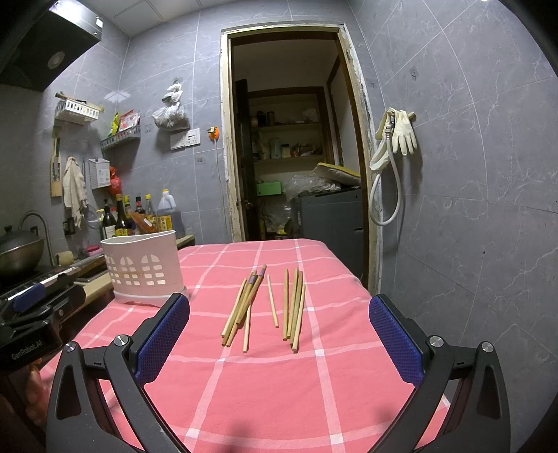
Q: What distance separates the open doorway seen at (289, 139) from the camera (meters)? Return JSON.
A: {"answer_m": 2.221}
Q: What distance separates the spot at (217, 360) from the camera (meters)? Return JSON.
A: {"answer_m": 0.204}
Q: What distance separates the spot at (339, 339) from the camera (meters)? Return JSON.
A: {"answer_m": 0.218}
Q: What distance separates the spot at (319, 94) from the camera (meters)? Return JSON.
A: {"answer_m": 2.008}
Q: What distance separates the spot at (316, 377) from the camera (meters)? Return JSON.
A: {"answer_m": 0.168}
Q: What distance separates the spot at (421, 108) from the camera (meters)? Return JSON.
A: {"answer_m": 0.608}
